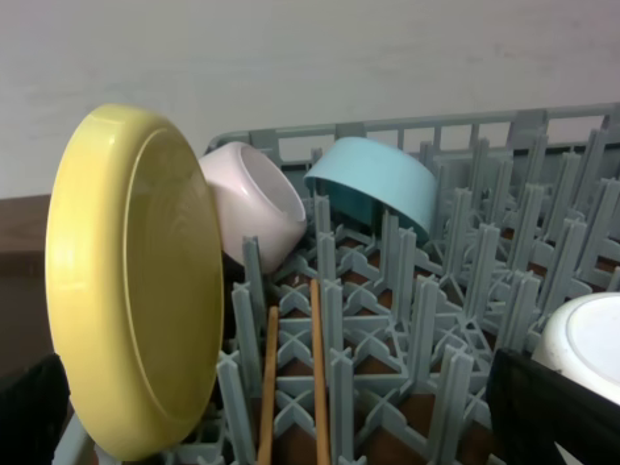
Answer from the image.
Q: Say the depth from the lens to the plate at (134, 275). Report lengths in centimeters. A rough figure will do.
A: 16 cm
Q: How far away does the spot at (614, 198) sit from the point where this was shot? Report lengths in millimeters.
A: 340 mm
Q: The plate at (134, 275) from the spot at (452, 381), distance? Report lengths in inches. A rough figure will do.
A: 6 in
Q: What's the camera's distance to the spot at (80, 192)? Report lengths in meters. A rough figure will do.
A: 0.15 m
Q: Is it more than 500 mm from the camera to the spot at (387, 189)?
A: No
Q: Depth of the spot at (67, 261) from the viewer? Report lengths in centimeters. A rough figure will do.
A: 15 cm
